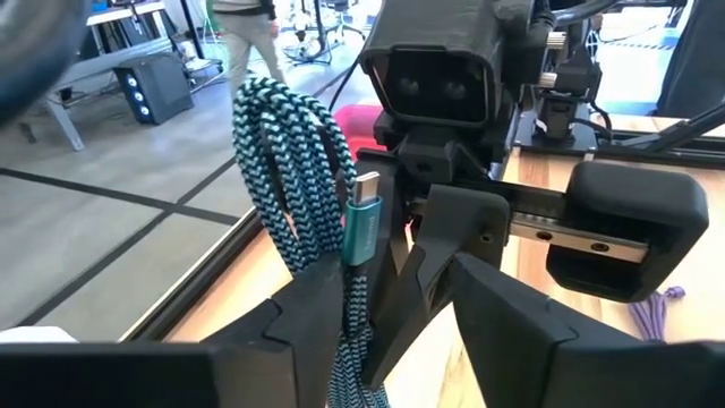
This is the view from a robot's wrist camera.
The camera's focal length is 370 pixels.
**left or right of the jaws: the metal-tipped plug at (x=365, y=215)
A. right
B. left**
B

